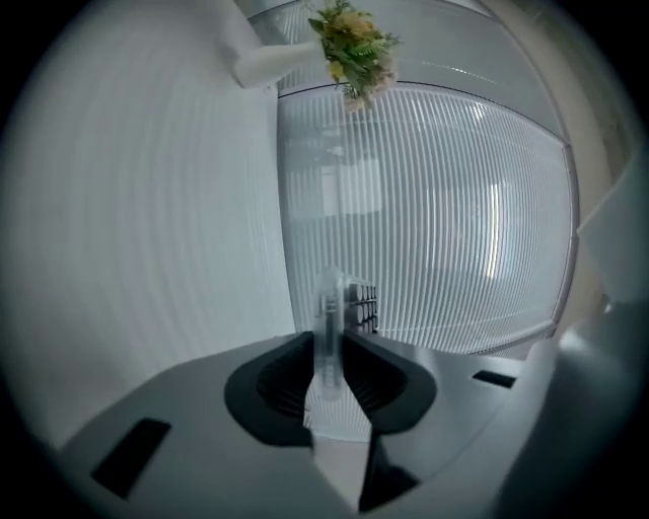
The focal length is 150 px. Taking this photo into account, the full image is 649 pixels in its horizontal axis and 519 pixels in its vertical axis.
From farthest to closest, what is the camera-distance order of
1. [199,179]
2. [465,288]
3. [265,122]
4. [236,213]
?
[465,288]
[265,122]
[236,213]
[199,179]

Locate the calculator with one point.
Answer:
(331, 313)

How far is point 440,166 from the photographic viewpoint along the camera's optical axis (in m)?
0.350

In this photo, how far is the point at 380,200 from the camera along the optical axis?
0.413m

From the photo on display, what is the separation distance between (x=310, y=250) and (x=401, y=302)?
0.347 meters

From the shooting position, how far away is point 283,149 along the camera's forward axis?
423mm

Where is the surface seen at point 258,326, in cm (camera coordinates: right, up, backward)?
(-17.0, -16.9, -35.1)

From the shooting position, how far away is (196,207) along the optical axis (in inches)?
7.63

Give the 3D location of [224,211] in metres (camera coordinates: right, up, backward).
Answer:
(-0.193, 0.094, -0.256)

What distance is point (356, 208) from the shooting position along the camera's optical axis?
1.421ft

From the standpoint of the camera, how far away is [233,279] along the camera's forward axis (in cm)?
28.4

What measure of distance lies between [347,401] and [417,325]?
59.1 centimetres

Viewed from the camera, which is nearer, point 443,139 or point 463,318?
point 443,139

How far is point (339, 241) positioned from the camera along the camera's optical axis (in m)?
0.466

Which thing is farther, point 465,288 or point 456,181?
point 465,288

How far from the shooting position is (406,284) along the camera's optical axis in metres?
0.457

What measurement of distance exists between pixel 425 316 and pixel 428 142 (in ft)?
1.870

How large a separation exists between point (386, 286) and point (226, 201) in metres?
0.488
